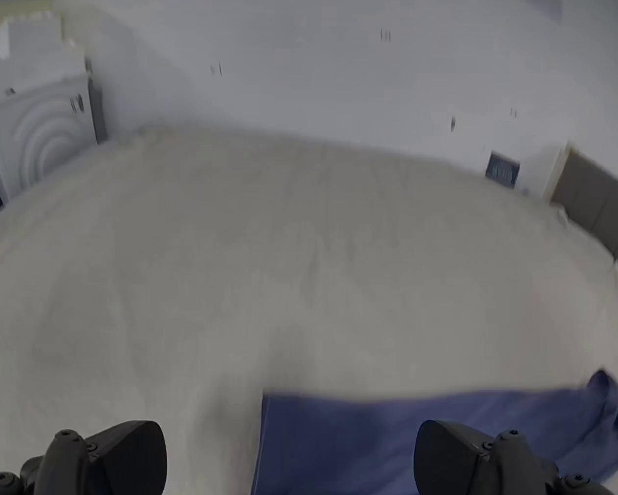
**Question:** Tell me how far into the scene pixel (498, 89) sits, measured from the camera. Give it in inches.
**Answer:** 35.0 in

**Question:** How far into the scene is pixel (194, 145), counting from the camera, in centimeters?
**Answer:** 82.4 cm

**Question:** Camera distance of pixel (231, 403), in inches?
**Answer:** 8.3 in

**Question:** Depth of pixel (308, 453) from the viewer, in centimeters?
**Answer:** 18.2 cm

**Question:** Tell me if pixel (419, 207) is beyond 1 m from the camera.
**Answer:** No

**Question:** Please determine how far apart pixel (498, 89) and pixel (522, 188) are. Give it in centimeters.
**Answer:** 48.8 cm

